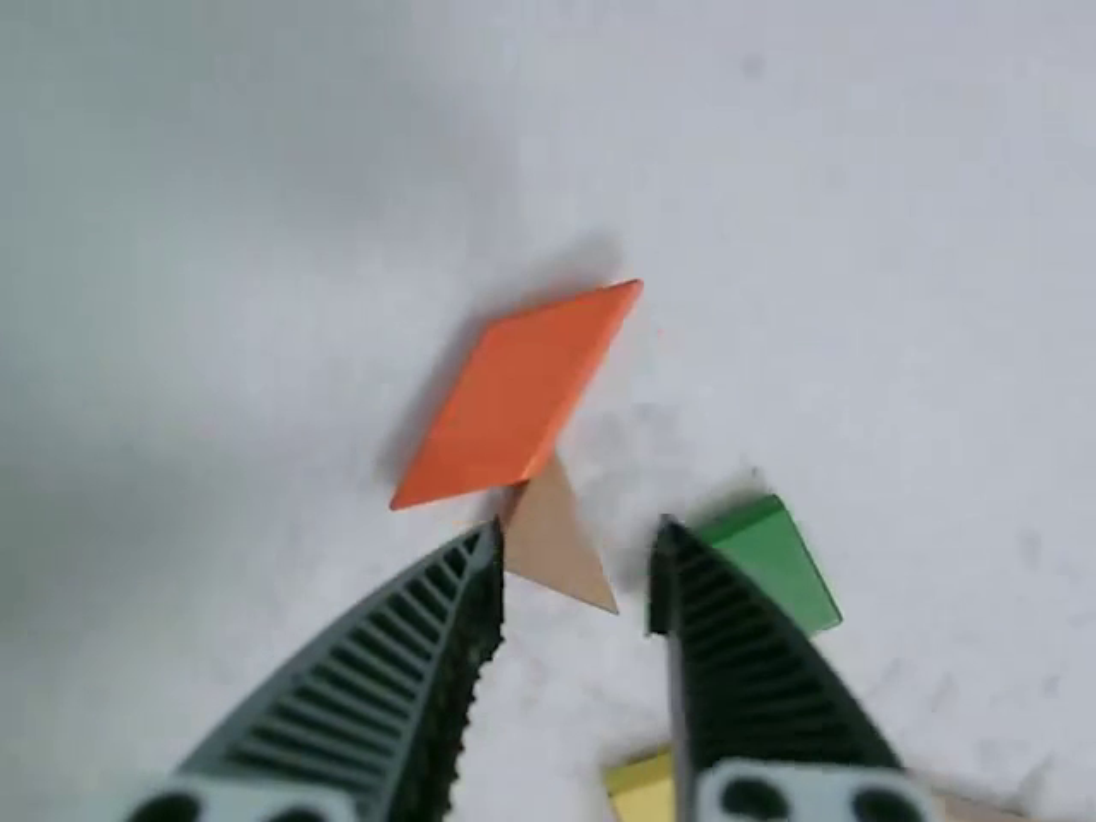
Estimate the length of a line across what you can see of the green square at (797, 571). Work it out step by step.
True size ≈ 3.4 cm
Opposite edges: (732, 511), (836, 606)
Size in the image = √((836 − 732)² + (606 − 511)²) = 141 px
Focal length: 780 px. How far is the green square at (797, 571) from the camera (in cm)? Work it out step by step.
Distance from the camera = focal length × true size ÷ size in the image = 780 × 3.4 ÷ 141 = 18.8 cm
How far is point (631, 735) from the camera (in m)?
0.199
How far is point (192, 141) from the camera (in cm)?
16.6
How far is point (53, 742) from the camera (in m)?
0.196
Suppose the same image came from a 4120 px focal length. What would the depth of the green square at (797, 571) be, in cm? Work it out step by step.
Distance from the camera = focal length × true size ÷ size in the image = 4120 × 3.4 ÷ 141 = 99.3 cm
